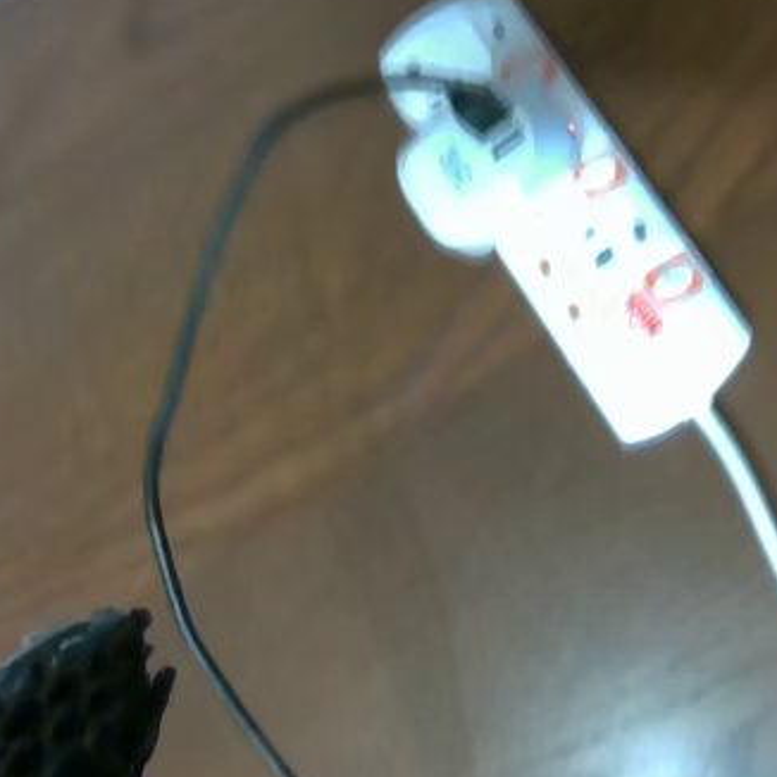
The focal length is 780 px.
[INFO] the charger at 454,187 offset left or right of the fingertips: left: 20 mm
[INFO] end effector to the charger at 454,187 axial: 228 mm
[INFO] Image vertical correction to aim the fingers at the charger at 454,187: up
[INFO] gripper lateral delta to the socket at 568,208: right: 25 mm
